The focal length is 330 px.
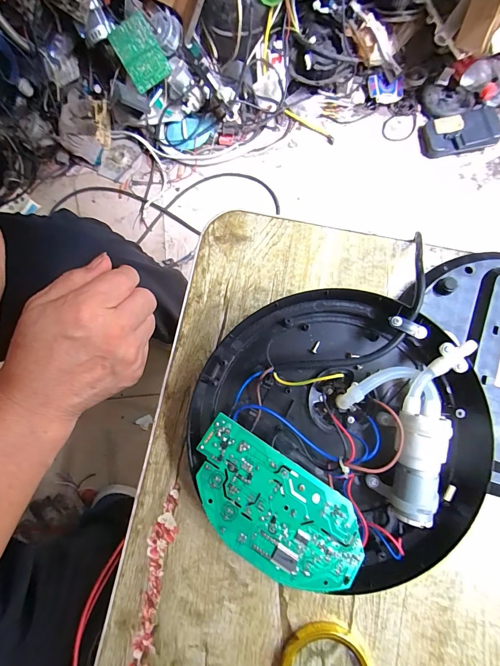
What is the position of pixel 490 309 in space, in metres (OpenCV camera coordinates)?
(0.213, -0.021, 0.297)

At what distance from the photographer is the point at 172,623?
26.4 centimetres

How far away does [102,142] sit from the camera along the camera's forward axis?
34.70 inches

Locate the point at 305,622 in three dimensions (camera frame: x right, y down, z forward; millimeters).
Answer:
(44, 231, 264)

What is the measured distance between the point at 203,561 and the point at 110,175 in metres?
0.920

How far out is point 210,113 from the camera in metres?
0.866

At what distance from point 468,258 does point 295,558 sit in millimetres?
300

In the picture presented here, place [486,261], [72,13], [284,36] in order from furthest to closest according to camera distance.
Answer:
[284,36] → [72,13] → [486,261]

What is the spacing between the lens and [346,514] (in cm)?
24.9

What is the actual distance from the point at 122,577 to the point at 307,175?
929 millimetres

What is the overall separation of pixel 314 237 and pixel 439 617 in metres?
0.342

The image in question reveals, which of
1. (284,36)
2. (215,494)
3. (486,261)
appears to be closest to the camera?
(215,494)

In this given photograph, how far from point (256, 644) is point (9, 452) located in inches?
9.45

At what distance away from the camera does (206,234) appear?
1.101ft

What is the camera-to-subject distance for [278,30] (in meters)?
0.825

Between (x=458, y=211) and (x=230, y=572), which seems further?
(x=458, y=211)

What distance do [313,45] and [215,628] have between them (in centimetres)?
111.6

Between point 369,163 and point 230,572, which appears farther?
point 369,163

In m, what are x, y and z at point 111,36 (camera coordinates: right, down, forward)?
(-0.312, -0.666, 0.752)

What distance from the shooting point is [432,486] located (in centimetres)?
23.3

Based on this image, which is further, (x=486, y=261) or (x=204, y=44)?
(x=204, y=44)

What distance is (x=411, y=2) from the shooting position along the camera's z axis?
2.529 ft

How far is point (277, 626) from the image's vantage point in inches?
10.38
